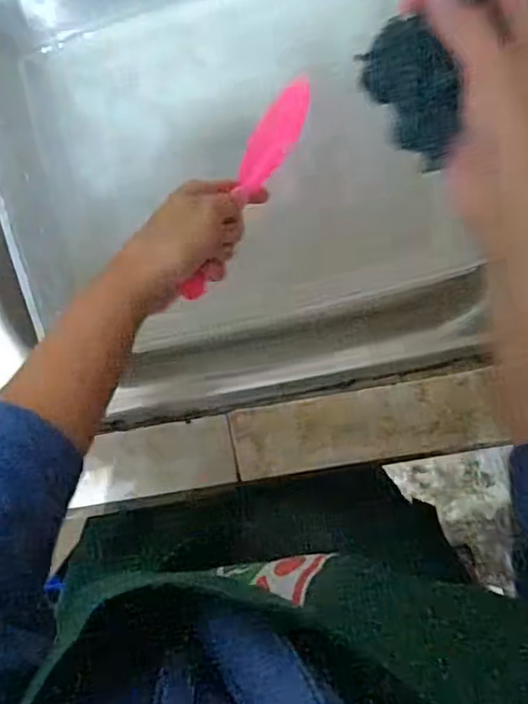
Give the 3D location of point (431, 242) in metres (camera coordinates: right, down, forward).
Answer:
(0.134, -0.089, 0.519)

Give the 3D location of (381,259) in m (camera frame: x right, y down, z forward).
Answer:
(0.098, -0.079, 0.541)

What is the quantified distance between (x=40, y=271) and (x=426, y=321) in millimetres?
307

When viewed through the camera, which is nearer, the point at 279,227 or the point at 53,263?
the point at 53,263

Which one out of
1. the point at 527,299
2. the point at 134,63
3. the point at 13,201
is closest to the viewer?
the point at 527,299

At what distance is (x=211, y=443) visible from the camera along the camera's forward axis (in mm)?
487

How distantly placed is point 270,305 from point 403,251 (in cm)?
12.3

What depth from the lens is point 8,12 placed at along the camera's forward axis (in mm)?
466

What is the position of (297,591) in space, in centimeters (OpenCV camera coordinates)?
(1.7, 13.0, 34.9)

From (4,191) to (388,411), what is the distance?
1.106 feet

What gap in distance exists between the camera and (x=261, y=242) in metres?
0.570

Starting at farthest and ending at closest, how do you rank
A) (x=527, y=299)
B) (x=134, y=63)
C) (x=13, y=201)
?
(x=134, y=63)
(x=13, y=201)
(x=527, y=299)

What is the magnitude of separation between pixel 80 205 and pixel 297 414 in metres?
0.288

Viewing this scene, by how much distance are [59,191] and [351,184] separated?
0.265 m

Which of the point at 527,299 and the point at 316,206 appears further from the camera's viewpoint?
the point at 316,206

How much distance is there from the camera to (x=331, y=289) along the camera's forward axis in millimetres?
558

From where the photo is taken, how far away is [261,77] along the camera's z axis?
0.572 metres

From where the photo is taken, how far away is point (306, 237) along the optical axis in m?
0.563

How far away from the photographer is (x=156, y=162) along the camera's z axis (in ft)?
1.936

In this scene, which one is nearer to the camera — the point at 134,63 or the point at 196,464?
the point at 196,464

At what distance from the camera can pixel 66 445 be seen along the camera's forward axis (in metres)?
0.339

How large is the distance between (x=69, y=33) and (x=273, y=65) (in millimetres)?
181

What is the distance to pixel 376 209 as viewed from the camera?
1.765ft
